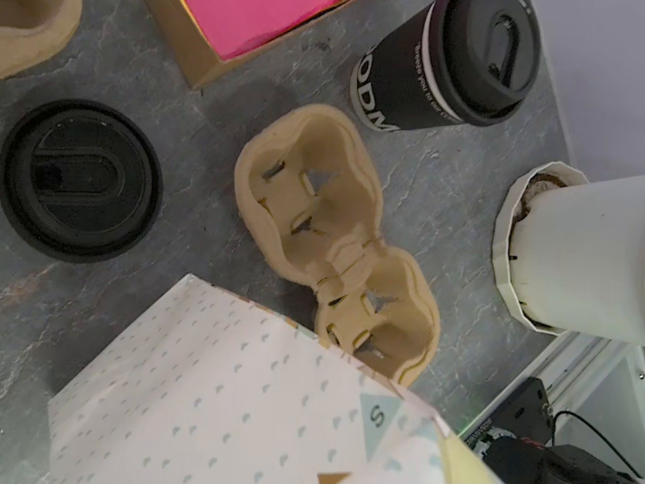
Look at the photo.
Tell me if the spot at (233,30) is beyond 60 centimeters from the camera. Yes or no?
no
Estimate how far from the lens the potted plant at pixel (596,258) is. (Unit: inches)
16.4 inches
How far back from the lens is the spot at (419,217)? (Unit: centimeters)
44.3 centimeters
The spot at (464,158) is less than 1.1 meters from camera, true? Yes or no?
yes
